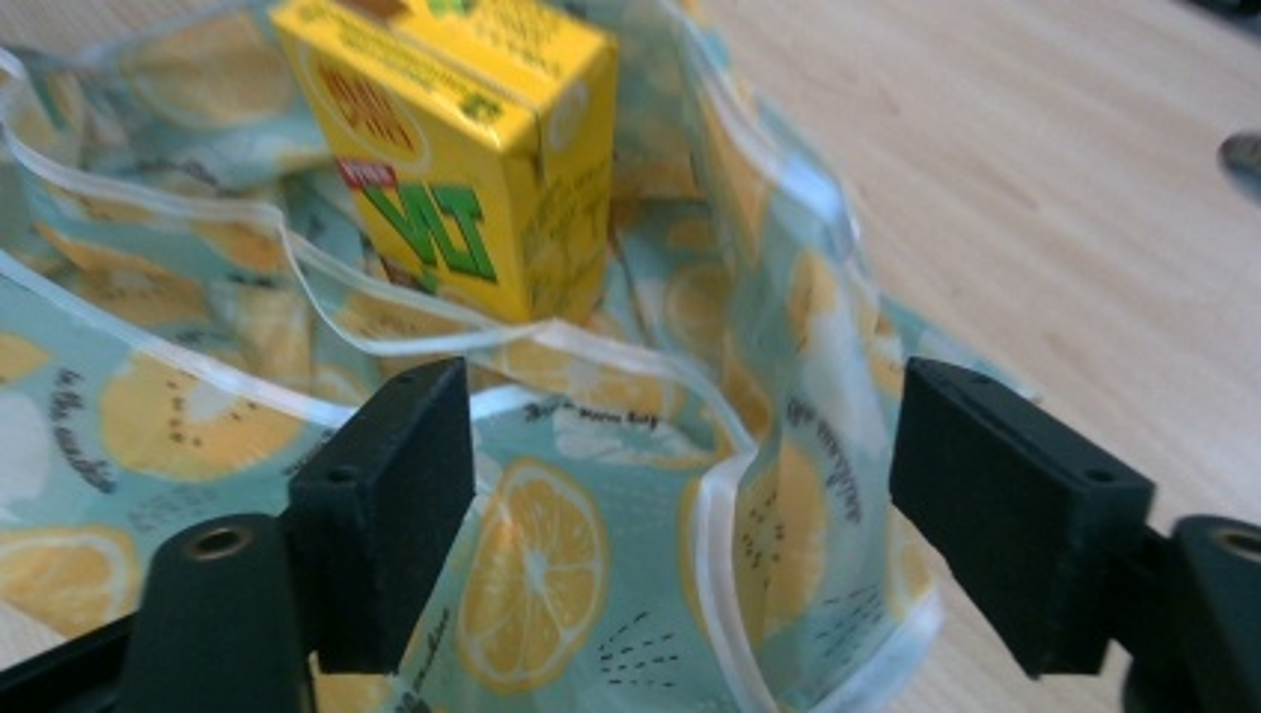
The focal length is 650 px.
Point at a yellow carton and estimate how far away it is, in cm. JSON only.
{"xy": [462, 87], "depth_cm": 13.0}
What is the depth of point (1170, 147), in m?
0.289
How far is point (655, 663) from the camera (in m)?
0.165
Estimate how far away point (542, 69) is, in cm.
13.3
